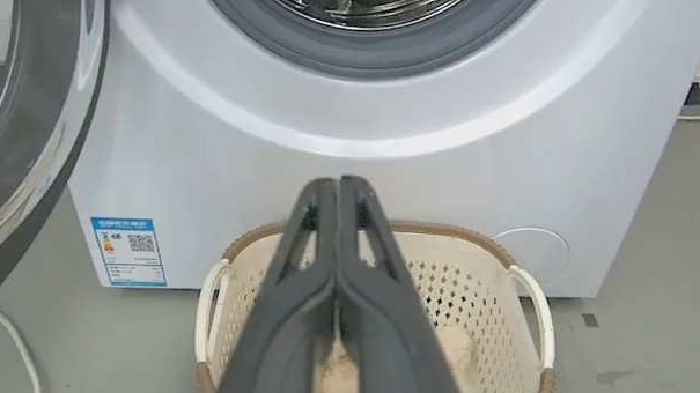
Question: Farther one, the spot at pixel 576,370 or the spot at pixel 545,154?
1) the spot at pixel 545,154 2) the spot at pixel 576,370
Answer: 2) the spot at pixel 576,370

Question: How much farther off is the spot at pixel 10,365 than the spot at pixel 516,83?
1) 513 mm 2) 236 mm 3) 108 mm
Answer: 3) 108 mm

Question: Say the depth of the spot at pixel 1,308.
1) 1513 mm 2) 325 mm 3) 701 mm
Answer: 3) 701 mm

Question: Length of the straight line joining the spot at pixel 516,83 and the spot at pixel 645,89?
1) 33 mm 2) 62 mm 3) 117 mm
Answer: 3) 117 mm

